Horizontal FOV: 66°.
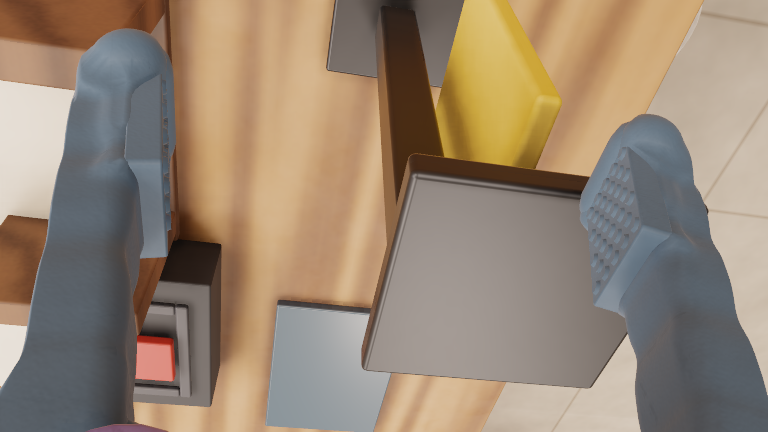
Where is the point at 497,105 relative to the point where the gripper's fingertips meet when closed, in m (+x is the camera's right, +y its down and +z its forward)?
(0.036, -0.018, 0.066)

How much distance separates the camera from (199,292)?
1.364 feet

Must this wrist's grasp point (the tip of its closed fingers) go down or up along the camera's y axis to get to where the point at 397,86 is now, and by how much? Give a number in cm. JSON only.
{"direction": "up", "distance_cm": 3.6}

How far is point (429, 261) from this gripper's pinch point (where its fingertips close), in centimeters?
4.3

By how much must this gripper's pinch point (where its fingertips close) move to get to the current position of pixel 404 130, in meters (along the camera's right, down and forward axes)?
(0.005, -0.013, 0.092)

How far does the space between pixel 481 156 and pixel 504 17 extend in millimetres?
49

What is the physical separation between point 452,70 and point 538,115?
0.11m

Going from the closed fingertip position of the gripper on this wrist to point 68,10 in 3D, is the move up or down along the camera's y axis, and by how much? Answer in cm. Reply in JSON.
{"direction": "up", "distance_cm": 7.2}

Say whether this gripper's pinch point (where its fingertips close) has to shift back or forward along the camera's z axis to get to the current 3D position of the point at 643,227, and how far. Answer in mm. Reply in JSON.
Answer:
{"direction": "back", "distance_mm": 29}

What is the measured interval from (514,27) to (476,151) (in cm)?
4.5

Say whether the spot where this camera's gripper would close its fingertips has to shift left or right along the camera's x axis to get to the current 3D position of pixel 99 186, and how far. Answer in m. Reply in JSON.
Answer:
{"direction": "left", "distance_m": 0.044}

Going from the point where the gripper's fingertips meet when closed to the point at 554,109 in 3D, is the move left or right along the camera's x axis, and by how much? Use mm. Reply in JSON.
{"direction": "right", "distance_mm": 45}

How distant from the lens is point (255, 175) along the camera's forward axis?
40.9 centimetres

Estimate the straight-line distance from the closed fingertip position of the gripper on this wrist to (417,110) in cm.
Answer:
10.9

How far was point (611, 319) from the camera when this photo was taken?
0.18 meters

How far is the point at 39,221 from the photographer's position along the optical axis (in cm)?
38.2

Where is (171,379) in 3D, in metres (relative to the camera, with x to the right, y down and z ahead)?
(-0.163, 0.125, 0.457)

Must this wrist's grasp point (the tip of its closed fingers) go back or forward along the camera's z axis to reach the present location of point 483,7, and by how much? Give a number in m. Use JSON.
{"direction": "forward", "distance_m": 0.098}

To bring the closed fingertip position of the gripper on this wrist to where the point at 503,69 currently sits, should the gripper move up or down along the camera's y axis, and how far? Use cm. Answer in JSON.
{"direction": "up", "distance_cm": 2.9}

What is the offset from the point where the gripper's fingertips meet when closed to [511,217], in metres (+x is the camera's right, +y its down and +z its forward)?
(0.030, 0.020, 0.018)
